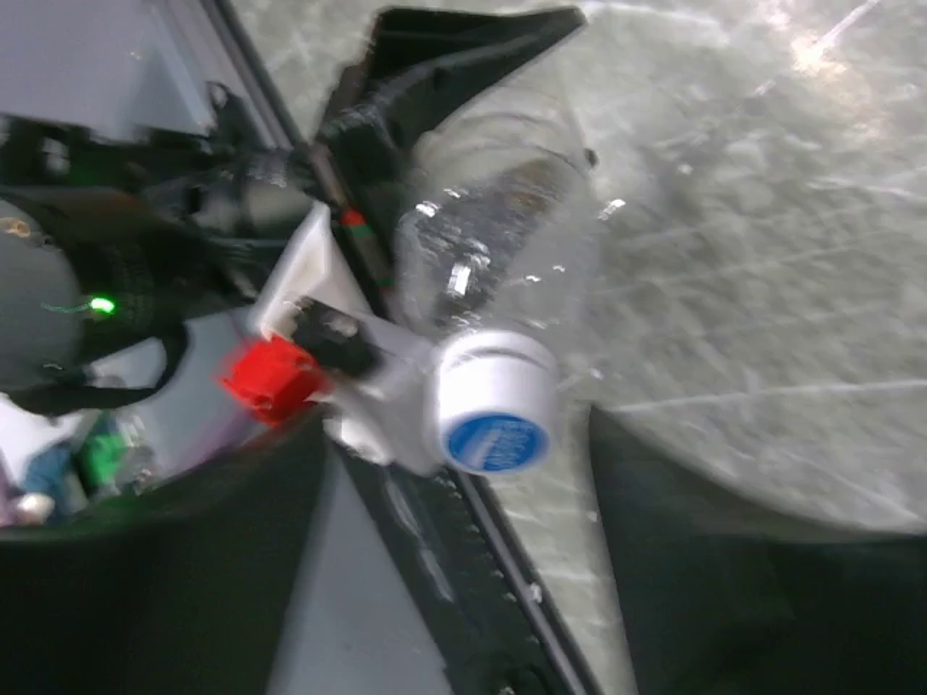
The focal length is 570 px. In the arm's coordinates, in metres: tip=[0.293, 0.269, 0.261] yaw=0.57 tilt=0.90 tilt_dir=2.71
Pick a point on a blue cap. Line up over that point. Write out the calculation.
Blue cap: pixel (496, 420)
Where the gripper would land: (696, 323)
Offset right in the image ~ 0.021 m (as if seen from straight overhead; perspective puts the point's pixel left of the landing spot)
Offset up in the image ~ 0.005 m (as if seen from straight overhead; perspective puts the point's pixel below the landing spot)
Image right, in the arm's axes = (cos(yaw), sin(yaw)) = (cos(0.57), sin(0.57)) = (0.842, 0.540)
Image up, in the arm's axes = (-sin(yaw), cos(yaw)) = (-0.540, 0.842)
Move = offset right * image right + offset up * image up = 0.021 * (0.842, 0.540) + 0.005 * (-0.540, 0.842) = (0.015, 0.016) m
New position = tip + move = (0.293, 0.269) + (0.015, 0.016) = (0.308, 0.285) m
Distance to move = sqrt(0.015**2 + 0.016**2) = 0.022 m
Lined up to begin with (within 0.02 m)? 0.022 >= 0.02, so no
